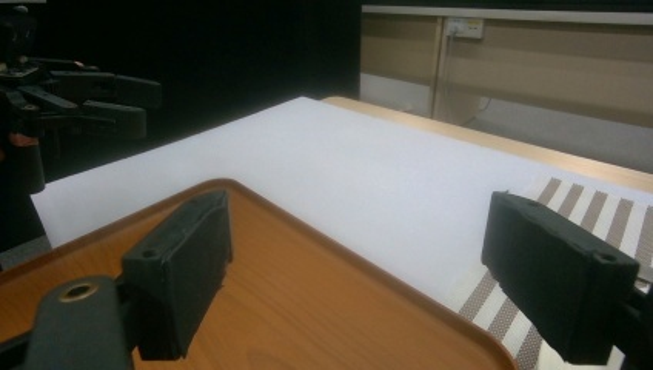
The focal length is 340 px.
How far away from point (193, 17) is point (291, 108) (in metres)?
0.243

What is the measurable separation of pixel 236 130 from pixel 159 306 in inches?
22.56

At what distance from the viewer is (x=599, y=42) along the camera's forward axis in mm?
1280

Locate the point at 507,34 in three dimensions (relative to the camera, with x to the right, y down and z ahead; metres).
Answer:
(0.830, -0.685, 1.519)

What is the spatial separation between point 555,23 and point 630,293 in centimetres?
171.9

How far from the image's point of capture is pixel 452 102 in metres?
2.021

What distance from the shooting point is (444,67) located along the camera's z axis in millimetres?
1777

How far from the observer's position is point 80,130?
25.0cm

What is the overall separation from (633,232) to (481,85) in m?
1.555

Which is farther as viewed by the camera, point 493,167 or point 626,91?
point 626,91

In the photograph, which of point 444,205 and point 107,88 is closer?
point 107,88

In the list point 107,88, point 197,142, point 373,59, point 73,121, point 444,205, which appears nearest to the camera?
point 73,121

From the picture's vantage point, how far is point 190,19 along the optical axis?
0.611 meters

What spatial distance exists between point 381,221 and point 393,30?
1737mm

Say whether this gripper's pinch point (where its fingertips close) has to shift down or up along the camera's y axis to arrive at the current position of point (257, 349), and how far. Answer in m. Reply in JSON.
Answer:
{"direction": "down", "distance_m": 0.114}

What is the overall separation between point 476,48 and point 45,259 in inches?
71.86

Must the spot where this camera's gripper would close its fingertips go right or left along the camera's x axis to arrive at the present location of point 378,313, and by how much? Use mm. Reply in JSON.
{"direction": "right", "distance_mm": 32}

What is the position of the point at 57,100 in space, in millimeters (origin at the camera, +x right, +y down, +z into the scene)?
(-196, -61, 243)

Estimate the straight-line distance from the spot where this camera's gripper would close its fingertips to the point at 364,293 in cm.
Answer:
19.0

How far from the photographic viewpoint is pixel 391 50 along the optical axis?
189.0 cm

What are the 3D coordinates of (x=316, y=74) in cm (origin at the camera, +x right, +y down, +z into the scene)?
(-2.4, -28.5, 86.7)

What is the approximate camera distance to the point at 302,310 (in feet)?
0.886

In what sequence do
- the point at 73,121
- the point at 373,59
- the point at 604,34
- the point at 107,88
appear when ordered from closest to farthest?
the point at 73,121 < the point at 107,88 < the point at 604,34 < the point at 373,59

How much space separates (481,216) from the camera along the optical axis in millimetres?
368

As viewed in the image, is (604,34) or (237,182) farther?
(604,34)

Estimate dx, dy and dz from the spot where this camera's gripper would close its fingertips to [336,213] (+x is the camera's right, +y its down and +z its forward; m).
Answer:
(0.004, 0.027, 0.279)

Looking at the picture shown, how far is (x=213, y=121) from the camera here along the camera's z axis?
2.341ft
